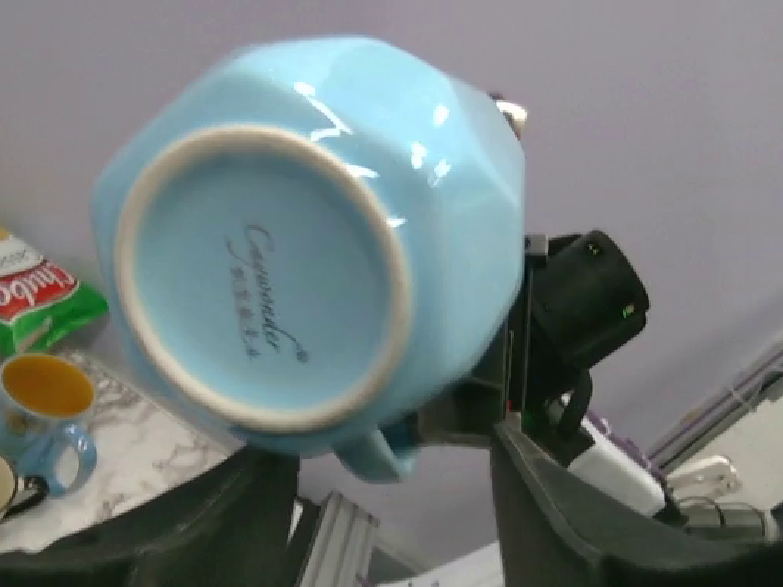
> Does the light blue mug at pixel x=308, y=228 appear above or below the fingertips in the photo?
above
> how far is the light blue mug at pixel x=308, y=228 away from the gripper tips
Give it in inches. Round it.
~3 inches
